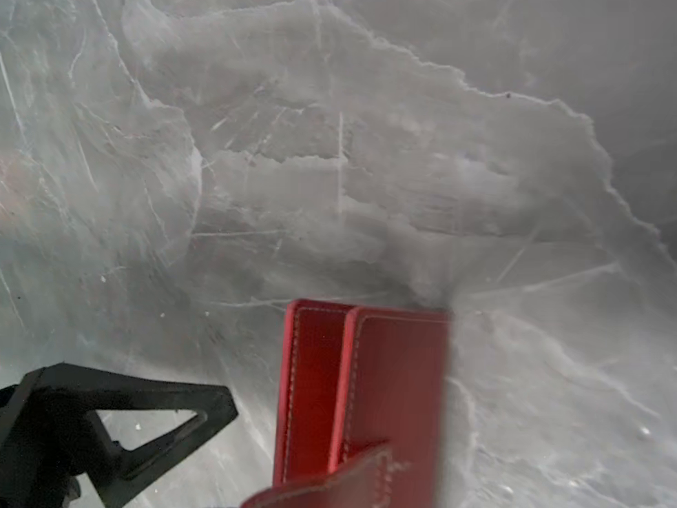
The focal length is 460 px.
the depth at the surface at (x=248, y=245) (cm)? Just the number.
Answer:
26.0
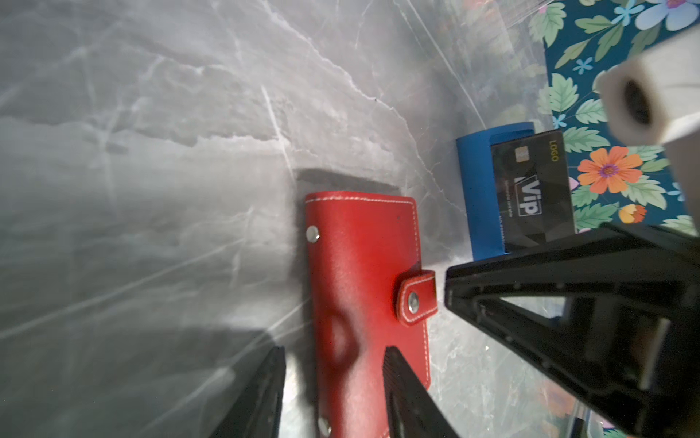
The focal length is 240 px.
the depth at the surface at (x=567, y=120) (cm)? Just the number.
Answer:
53.6
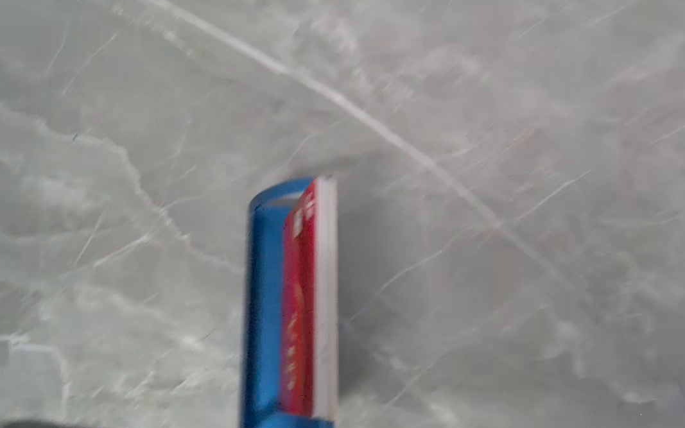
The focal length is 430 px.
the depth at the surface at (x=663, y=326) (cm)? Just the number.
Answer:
21.3
